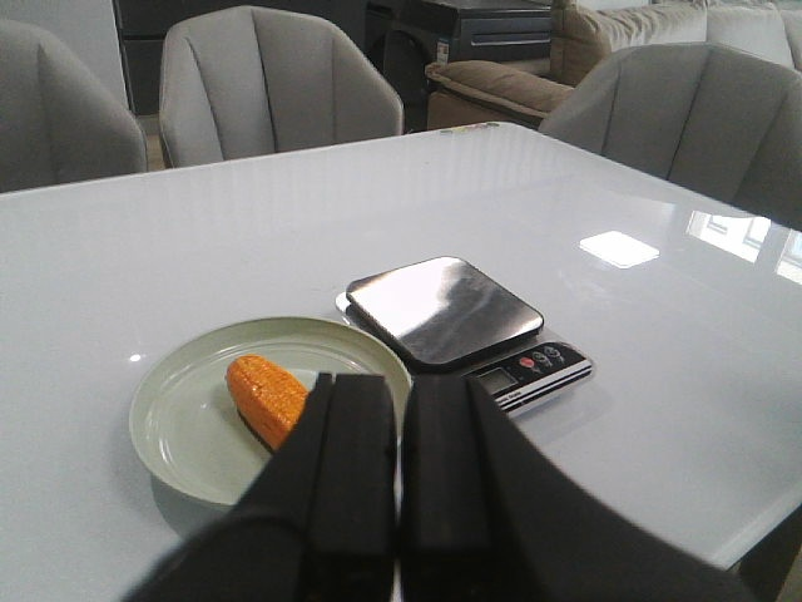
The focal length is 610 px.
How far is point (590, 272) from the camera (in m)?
0.694
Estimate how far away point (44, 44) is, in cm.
101.0
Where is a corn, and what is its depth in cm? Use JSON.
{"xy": [268, 395], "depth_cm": 41.9}
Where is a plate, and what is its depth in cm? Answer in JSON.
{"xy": [191, 438], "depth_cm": 42.8}
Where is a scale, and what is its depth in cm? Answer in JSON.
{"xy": [449, 320], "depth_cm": 52.4}
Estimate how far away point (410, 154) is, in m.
1.009
